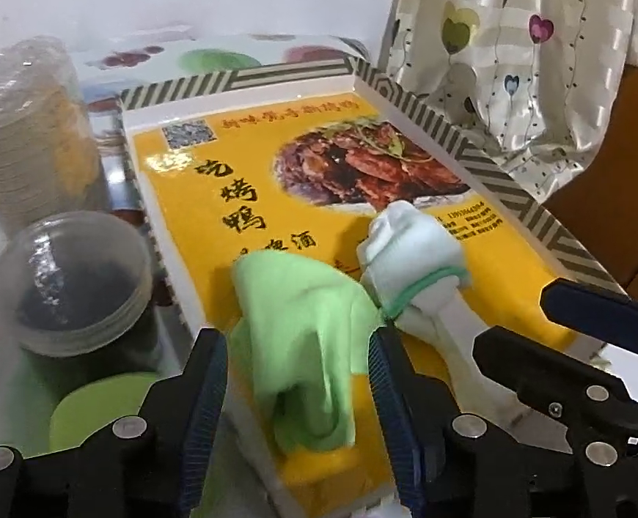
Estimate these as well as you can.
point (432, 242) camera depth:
22 cm.
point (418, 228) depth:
23 cm.
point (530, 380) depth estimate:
12 cm.
